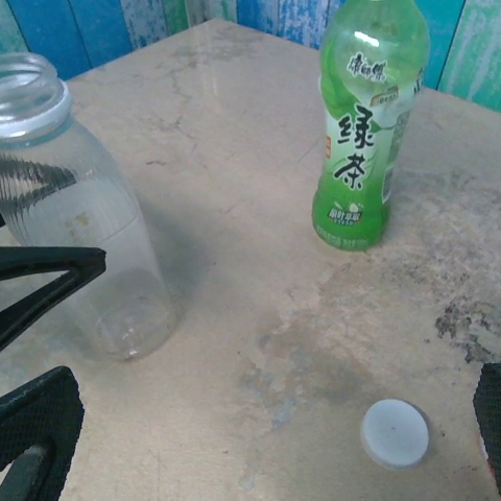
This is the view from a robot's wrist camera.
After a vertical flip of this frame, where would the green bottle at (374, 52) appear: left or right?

right

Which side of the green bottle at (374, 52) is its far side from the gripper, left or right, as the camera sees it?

right

